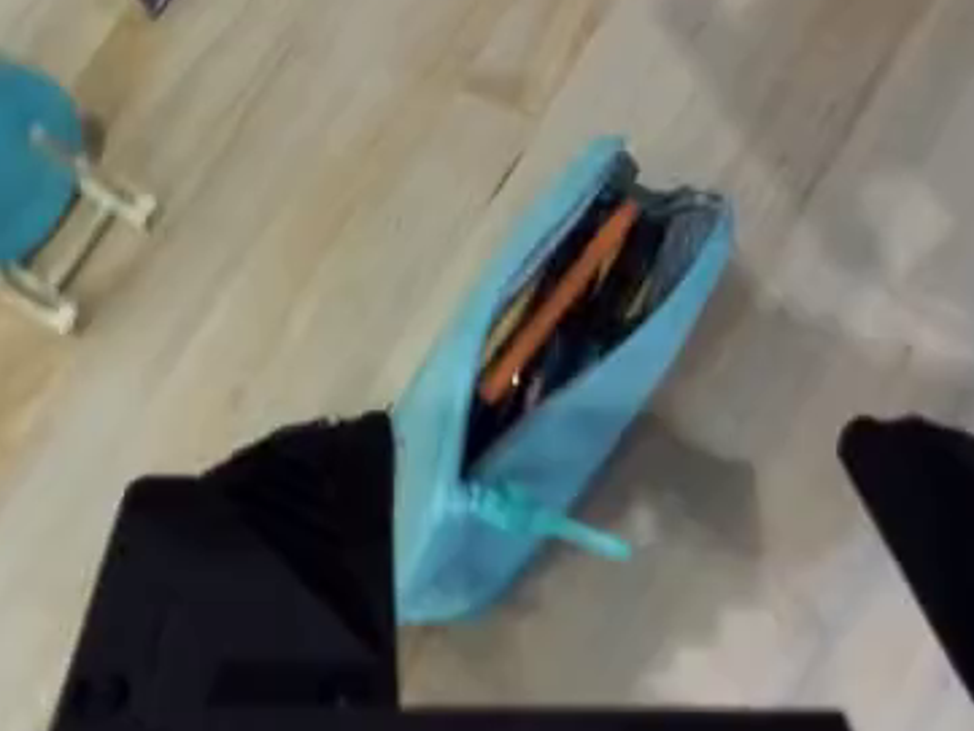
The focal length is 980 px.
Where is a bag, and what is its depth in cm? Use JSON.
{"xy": [478, 508], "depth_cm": 37.8}
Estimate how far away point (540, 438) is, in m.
0.392
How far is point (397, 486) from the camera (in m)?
0.427
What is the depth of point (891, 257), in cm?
47.6
